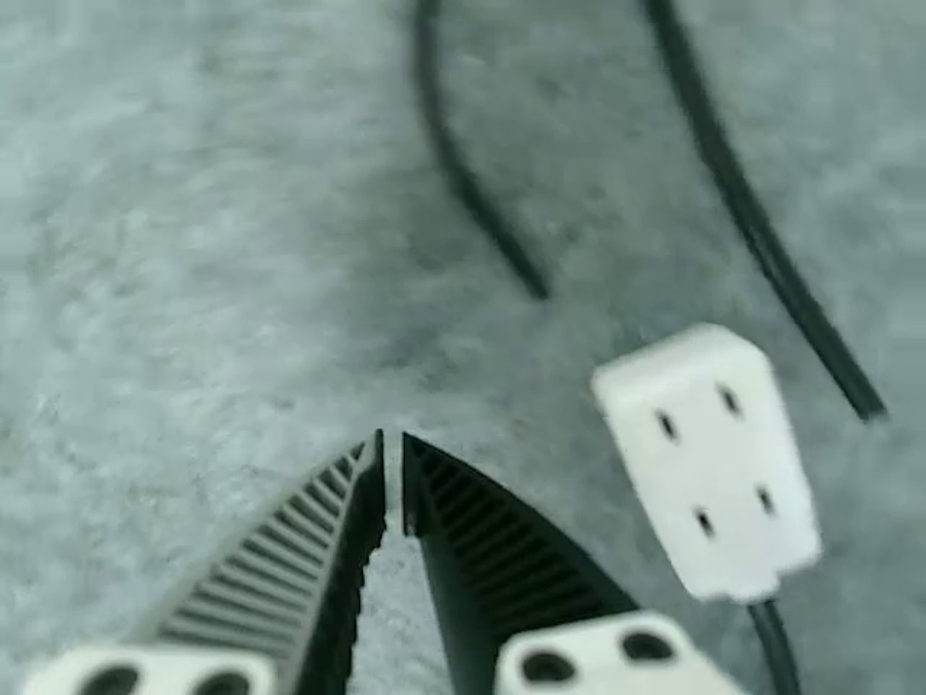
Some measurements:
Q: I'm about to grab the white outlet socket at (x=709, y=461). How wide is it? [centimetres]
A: Best guess: 3.0cm.
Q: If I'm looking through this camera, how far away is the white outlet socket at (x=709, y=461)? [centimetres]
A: It's 12.0cm away.
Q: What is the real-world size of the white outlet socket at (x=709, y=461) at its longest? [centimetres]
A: 5.2cm end to end.
